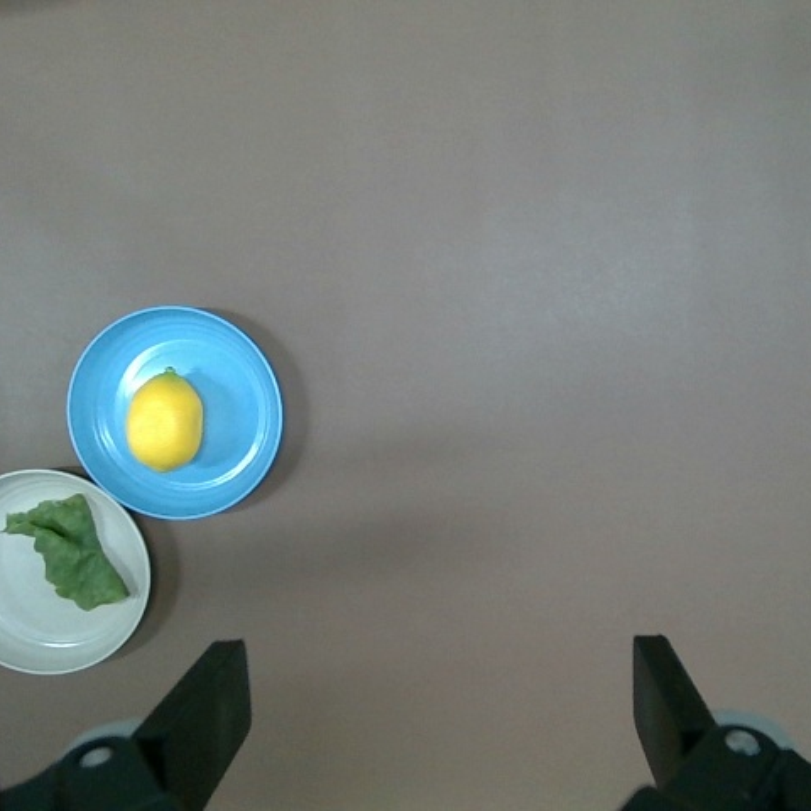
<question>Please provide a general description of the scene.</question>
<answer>Two round plates rest near the left side of a plain, greyish-brown surface; the blue one holds a lemon and the white one holds a green leaf. The dark fingers of a gripper are visible at the lower left and lower right. The remainder of the surface is empty.</answer>
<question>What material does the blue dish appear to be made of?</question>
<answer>Apparently glossy plastic</answer>
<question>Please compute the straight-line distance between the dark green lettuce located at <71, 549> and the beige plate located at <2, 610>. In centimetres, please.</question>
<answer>Approx. 9.7 cm.</answer>
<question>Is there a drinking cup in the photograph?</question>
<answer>No, there is no drinking cup in view.</answer>
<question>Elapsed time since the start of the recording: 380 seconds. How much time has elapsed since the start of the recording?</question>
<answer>380 seconds</answer>
